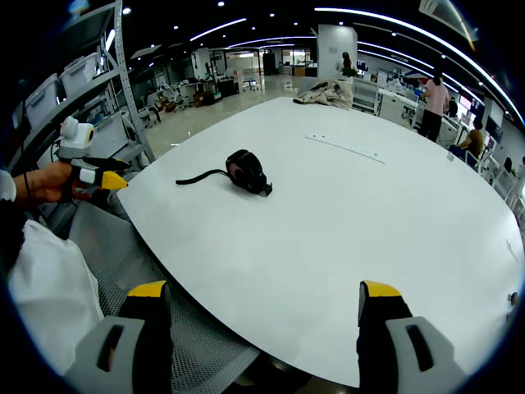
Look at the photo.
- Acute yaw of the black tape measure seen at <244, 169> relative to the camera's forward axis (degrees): 77
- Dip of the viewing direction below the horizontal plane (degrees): 44
